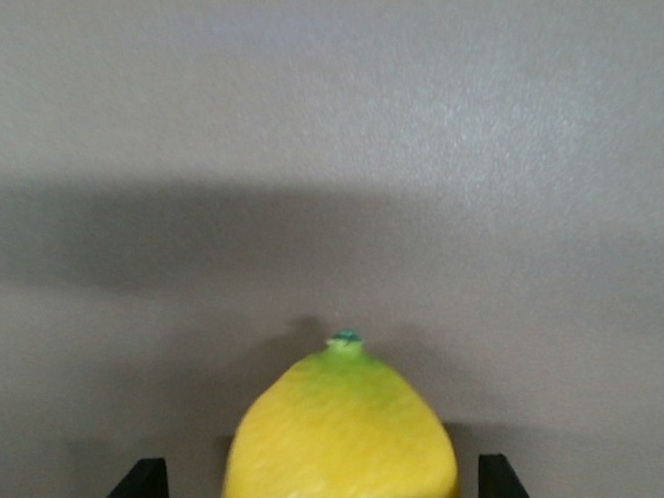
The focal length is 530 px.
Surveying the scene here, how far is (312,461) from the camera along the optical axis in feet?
0.36

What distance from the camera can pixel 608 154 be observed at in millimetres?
147

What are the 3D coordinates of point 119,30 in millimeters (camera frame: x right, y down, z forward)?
(-57, -58, 145)

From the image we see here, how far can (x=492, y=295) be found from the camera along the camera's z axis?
153mm

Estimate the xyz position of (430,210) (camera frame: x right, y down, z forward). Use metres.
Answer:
(0.028, -0.011, 0.150)

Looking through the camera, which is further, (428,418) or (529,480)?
(529,480)

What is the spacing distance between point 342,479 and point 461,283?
68 millimetres

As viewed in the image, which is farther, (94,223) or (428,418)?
(94,223)

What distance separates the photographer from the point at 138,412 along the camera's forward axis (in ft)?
0.52

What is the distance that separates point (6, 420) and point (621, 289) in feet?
0.62

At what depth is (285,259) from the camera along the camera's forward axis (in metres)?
0.15

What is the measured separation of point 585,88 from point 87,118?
0.14 meters

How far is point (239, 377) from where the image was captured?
0.16 meters

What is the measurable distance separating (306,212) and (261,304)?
3.0 centimetres

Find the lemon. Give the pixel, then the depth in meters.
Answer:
(341,486), 0.108 meters

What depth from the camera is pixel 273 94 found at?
14.7 cm

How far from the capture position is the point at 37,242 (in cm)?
15.3
